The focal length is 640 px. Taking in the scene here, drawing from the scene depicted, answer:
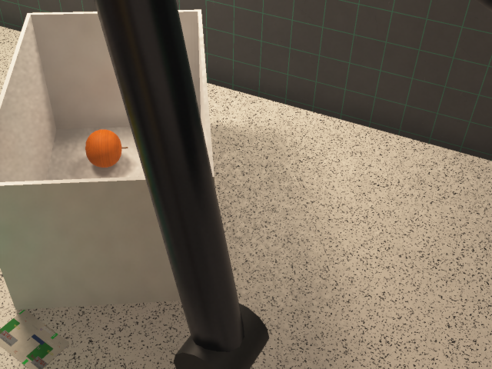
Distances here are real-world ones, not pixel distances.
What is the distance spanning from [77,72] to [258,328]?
61.5cm

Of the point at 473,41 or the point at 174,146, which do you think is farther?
the point at 473,41

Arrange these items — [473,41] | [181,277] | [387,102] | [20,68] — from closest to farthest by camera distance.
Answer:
[181,277] < [20,68] < [473,41] < [387,102]

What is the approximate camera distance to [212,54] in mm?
1206

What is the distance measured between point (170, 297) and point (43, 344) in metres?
0.167

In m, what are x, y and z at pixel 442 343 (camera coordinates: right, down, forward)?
(0.249, 0.201, 0.806)

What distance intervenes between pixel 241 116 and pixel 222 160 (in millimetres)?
125

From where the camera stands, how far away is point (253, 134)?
3.623ft

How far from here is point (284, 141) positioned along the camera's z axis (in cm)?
109.3

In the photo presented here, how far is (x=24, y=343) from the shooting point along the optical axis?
2.590 ft

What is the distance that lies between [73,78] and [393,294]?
0.601 m

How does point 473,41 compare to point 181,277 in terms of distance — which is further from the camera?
point 473,41

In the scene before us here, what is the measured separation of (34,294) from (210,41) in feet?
1.947

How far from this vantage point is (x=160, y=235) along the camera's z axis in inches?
29.69

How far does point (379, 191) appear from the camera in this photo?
3.305 ft

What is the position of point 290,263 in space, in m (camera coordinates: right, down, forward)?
(0.062, 0.111, 0.896)

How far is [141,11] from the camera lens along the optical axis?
359 mm

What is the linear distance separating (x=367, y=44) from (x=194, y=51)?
290 mm

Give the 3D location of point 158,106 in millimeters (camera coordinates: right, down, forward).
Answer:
(-54, -49, 396)

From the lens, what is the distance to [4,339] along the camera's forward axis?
0.793m

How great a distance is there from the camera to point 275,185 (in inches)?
39.83

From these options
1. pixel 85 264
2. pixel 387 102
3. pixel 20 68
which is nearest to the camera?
pixel 85 264

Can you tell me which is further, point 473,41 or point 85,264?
point 473,41
